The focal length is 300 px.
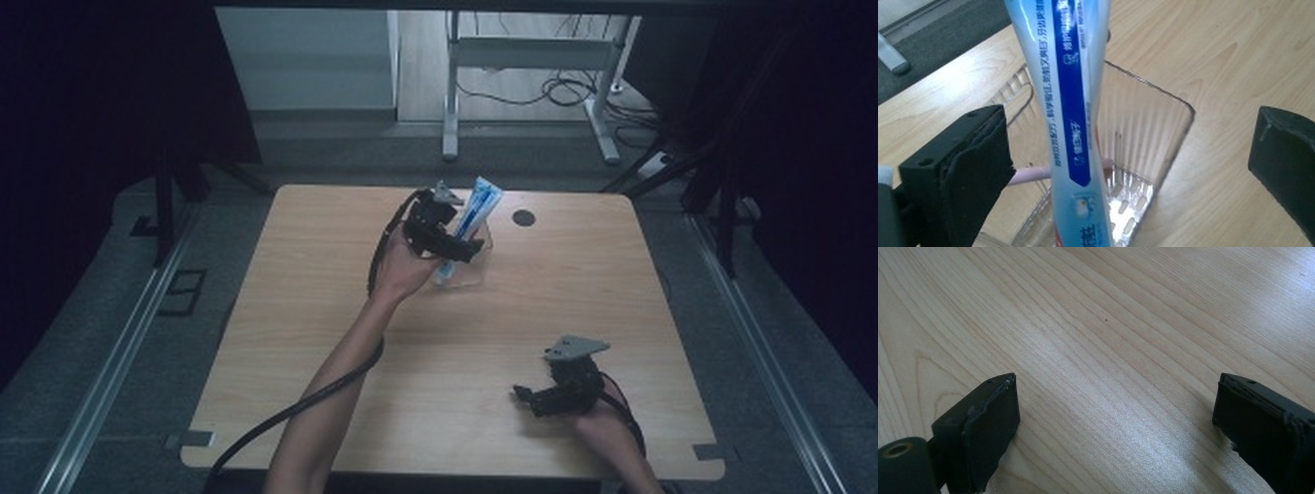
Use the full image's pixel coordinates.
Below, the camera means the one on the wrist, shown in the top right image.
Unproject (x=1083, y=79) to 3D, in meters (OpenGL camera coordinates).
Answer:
(-0.006, 0.020, -0.137)

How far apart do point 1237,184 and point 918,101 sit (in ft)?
1.004

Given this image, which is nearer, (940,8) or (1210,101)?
(1210,101)

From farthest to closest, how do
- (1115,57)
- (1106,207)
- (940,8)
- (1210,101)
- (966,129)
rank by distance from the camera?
(940,8) → (1115,57) → (1210,101) → (1106,207) → (966,129)

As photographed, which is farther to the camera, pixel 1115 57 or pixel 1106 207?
pixel 1115 57

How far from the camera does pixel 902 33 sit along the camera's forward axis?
1.267 m

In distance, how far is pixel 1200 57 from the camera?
1.019 feet

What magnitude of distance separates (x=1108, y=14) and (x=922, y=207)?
0.112 meters

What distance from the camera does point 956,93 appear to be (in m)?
0.305

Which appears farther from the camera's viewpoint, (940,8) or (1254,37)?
(940,8)

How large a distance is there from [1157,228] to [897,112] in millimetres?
264

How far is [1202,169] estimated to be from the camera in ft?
0.791

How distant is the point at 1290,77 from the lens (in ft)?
0.949

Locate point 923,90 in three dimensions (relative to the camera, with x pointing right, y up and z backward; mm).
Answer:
(-174, 33, -308)

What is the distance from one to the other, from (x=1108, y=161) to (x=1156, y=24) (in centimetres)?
19.0

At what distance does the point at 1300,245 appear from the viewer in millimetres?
205

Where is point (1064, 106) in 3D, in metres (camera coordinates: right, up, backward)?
(-0.014, 0.008, -0.137)

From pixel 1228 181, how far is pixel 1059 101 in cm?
16.7

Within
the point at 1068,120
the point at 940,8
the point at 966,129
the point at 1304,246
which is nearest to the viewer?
the point at 966,129

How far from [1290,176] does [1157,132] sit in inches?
3.79

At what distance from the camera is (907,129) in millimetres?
283

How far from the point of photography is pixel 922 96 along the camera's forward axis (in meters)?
0.304

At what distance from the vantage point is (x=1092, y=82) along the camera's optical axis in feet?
0.459
